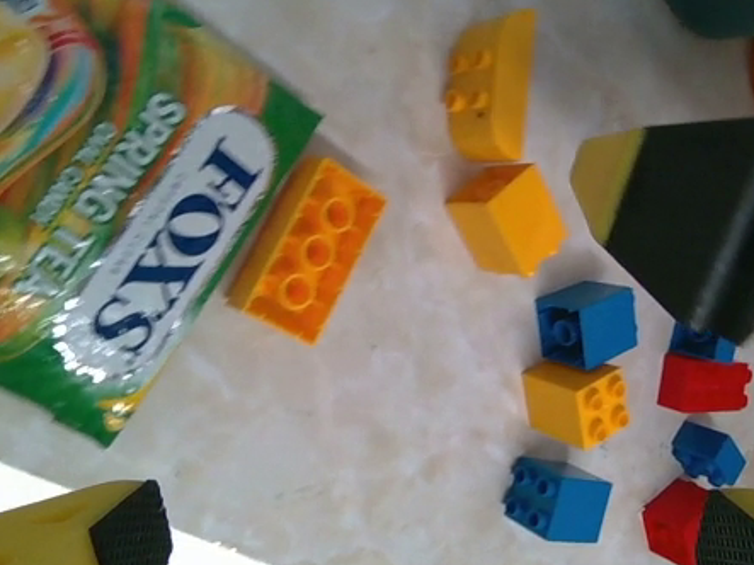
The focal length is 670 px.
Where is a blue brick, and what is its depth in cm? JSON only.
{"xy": [705, 453], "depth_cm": 40.2}
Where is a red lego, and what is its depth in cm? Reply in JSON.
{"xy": [671, 514], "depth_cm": 39.9}
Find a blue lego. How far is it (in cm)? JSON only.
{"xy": [559, 501], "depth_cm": 32.0}
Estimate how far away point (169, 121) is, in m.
0.21
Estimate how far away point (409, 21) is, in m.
0.28
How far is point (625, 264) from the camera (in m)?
0.19
